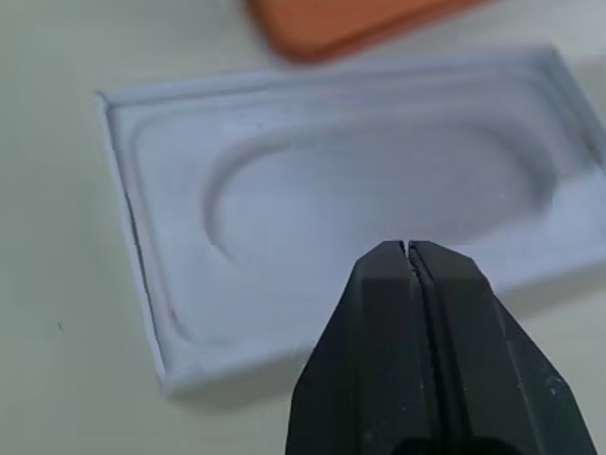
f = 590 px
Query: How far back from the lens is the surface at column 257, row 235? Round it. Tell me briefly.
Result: 8 in, roughly.
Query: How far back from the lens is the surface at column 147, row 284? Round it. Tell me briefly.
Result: 7 in, roughly.
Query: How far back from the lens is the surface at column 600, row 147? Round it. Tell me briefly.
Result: 10 in, roughly.
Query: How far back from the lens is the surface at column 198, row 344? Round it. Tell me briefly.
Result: 7 in, roughly.
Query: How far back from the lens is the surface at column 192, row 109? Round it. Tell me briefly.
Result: 9 in, roughly.
